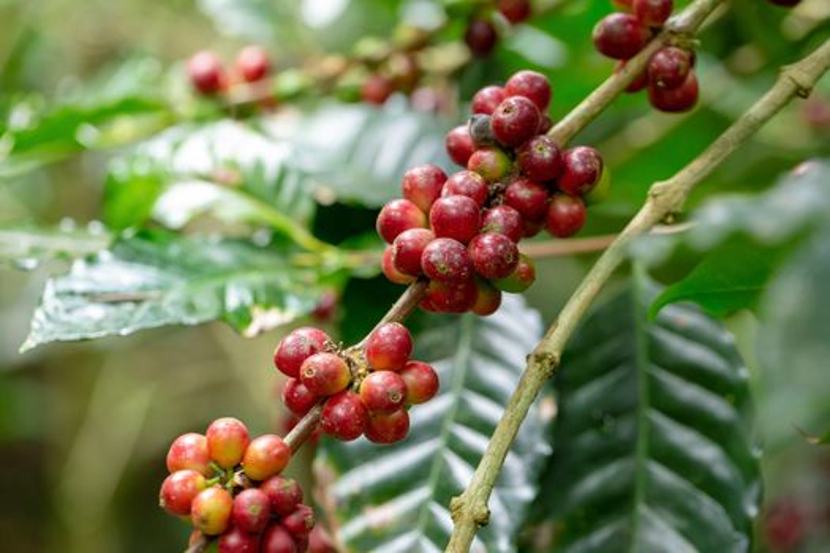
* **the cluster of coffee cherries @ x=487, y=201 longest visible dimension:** 6.8 centimeters
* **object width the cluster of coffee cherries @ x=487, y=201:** 4.5 centimeters
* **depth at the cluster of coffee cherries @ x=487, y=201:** 38.5 centimeters
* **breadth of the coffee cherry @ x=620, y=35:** 1.3 centimeters
